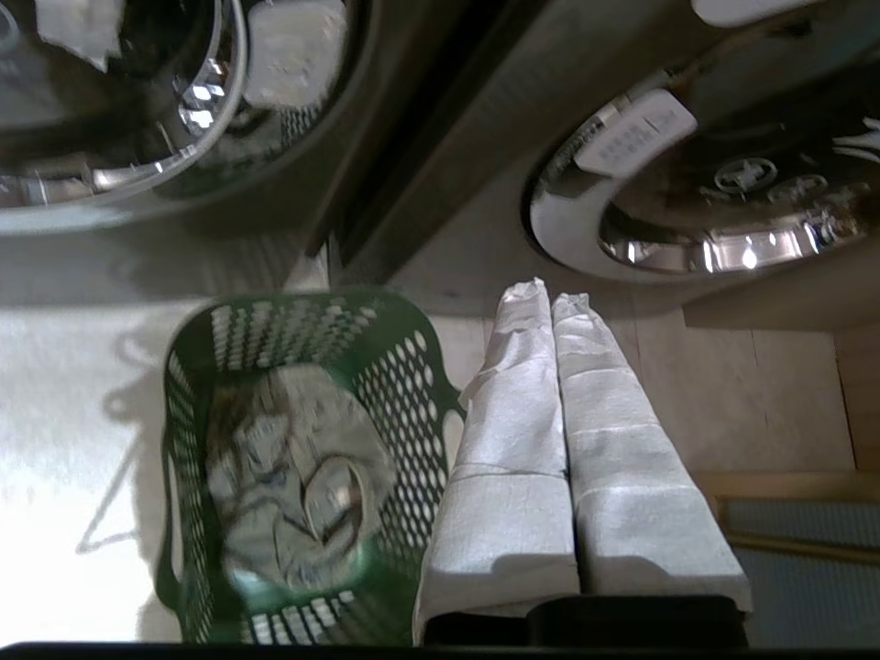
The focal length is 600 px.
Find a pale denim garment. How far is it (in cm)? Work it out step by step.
Pixel: (300, 461)
Opposite edges: (278, 370), (324, 589)
Size in pixels = sqrt((324 - 278)^2 + (589 - 370)^2) = 224 px
True size: about 29.3 cm
Distance from the camera = focal length * true size / size in pixels = 600 * 29.3 / 224 = 78.5 cm
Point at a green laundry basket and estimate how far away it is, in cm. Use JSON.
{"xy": [357, 331], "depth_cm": 73.8}
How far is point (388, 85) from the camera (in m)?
0.424
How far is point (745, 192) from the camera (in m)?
0.654
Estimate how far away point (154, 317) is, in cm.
82.7
